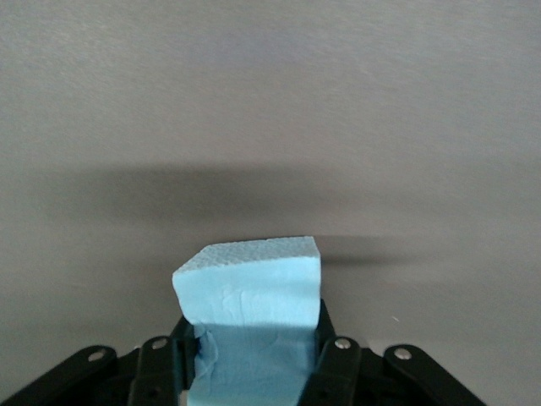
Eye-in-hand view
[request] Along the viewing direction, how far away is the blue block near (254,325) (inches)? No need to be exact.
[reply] From the viewpoint of this photo, the blue block near (254,325) is 5 in away.
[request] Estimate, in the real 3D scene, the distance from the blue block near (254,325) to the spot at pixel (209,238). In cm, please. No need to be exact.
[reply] As the crow flies, the blue block near (254,325) to the spot at pixel (209,238) is 6 cm.
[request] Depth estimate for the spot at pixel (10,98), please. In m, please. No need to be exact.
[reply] Seen from the camera, the spot at pixel (10,98) lies at a depth of 0.17 m.
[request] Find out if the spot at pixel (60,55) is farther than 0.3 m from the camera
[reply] no
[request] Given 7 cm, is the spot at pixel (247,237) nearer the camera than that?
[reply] no
